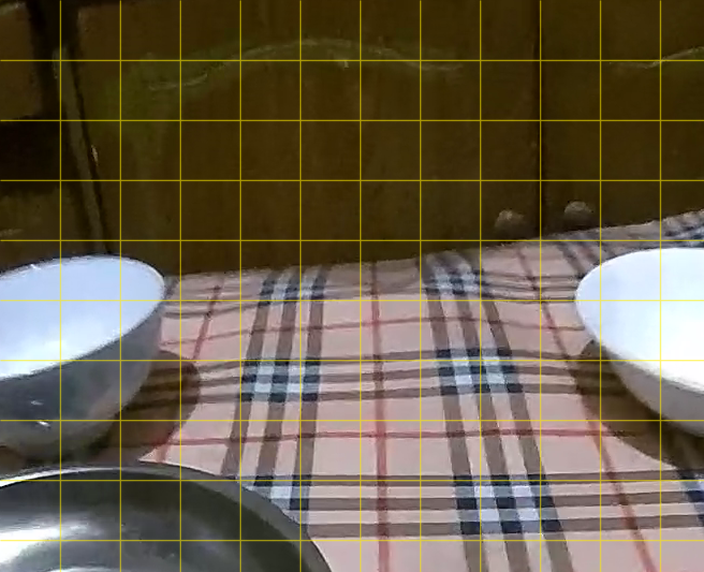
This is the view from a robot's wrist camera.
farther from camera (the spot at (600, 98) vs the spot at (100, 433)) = spot at (600, 98)
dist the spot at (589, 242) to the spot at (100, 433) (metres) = 0.376
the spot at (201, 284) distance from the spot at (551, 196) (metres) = 0.306
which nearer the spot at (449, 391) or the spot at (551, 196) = spot at (449, 391)
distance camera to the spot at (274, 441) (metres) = 0.356
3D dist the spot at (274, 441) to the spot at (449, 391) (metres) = 0.091
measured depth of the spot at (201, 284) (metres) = 0.526
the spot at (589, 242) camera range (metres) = 0.572
